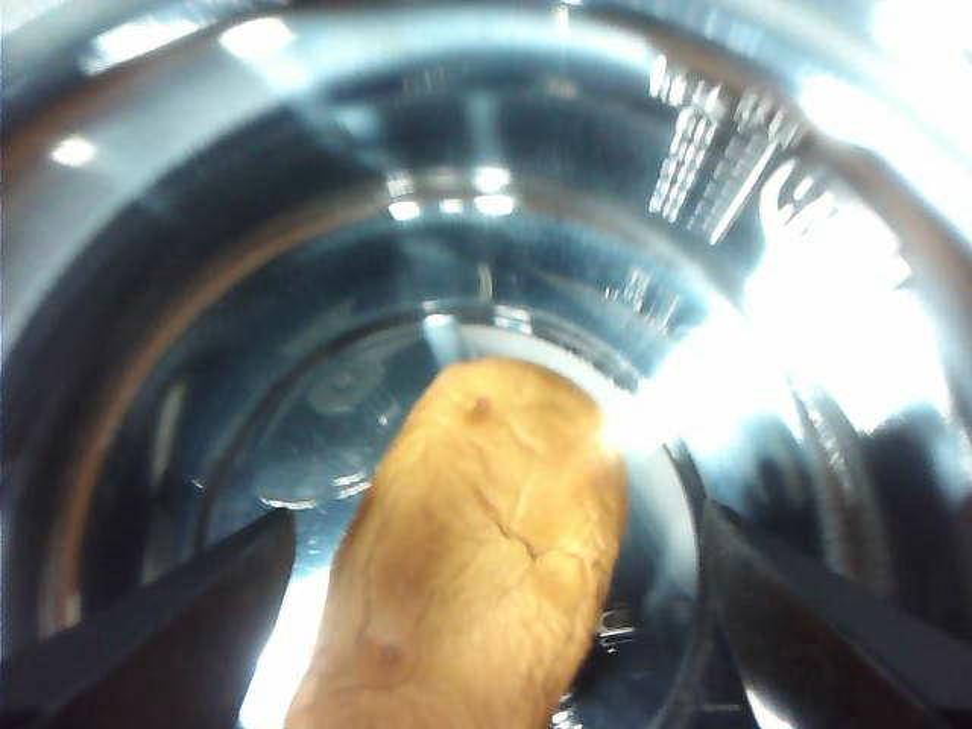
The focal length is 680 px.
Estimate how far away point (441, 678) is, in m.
0.112
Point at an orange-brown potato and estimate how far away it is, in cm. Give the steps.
Location: (471, 576)
Edge pixels: (352, 529), (601, 603)
Size in the image = √((601 − 352)² + (603 − 529)²) = 260 px
True size ≈ 4.6 cm
Distance from the camera = focal length × true size ÷ size in the image = 680 × 4.6 ÷ 260 = 12.0 cm
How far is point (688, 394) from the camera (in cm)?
17.7
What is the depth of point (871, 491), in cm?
13.8
